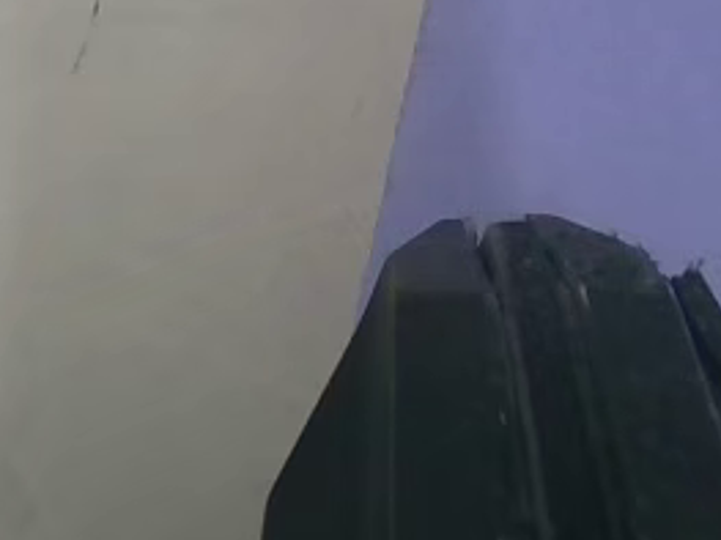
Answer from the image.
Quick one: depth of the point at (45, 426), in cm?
I'd estimate 10.2 centimeters.
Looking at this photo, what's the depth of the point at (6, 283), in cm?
The point at (6, 283) sits about 10.9 centimeters away.
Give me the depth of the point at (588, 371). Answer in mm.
Estimated at 66 millimeters.
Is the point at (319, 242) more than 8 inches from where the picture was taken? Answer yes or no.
No
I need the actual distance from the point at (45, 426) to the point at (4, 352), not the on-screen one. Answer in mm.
I get 9 millimeters.
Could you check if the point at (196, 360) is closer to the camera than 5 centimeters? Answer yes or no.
No
